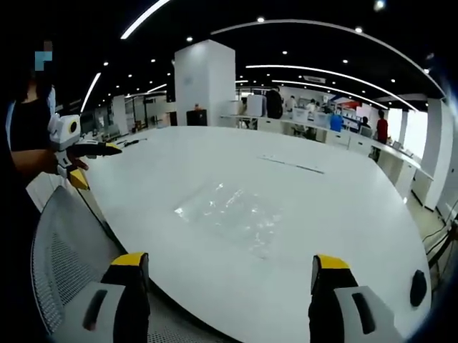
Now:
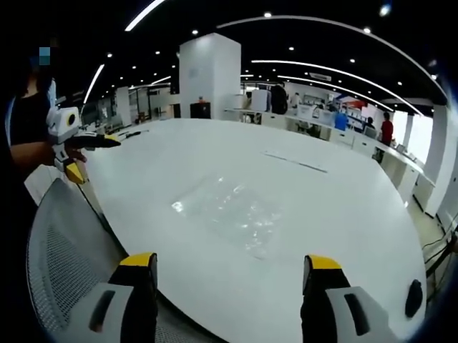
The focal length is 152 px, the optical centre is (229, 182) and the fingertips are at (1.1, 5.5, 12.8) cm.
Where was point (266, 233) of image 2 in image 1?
[268, 234]
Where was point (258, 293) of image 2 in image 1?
[263, 292]
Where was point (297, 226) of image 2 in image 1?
[298, 226]
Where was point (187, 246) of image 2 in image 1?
[189, 249]
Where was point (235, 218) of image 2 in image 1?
[236, 221]
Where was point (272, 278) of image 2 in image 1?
[276, 277]
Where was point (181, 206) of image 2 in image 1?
[182, 211]
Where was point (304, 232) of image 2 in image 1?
[305, 232]
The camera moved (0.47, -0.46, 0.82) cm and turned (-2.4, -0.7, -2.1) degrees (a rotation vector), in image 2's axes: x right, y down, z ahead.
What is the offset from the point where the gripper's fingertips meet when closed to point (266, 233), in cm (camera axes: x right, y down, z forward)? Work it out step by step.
In image 1: (268, 234)
Lens distortion: small
With the camera's turn undone = (268, 234) rotated by (2.4, 0.7, 2.1) degrees = (268, 229)
Disparity in y = 229 - 233 = -4 px, too small to triangulate
Depth: about 26.8 cm
Right of the camera: about 6.9 cm
Down from the camera: about 9.6 cm
Offset = (right, down, depth) - fingertips = (6.9, 9.6, 26.8) - (1.1, 5.5, 12.8) = (5.8, 4.1, 14.0) cm
Would the fingertips close on that exact spot? no
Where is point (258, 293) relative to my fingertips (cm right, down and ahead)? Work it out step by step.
In image 1: (263, 292)
Lens distortion: too large to triangulate
Depth: about 17.0 cm
Right of the camera: about 4.2 cm
Down from the camera: about 15.8 cm
Offset = (right, down, depth) - fingertips = (4.2, 15.8, 17.0) - (1.1, 5.5, 12.8) = (3.1, 10.3, 4.2) cm
Would the fingertips close on that exact spot? no
